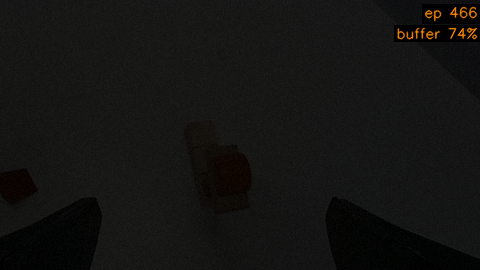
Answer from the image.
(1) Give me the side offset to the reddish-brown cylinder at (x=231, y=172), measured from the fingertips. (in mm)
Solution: right: 17 mm
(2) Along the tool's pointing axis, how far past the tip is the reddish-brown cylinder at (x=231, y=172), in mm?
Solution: 119 mm
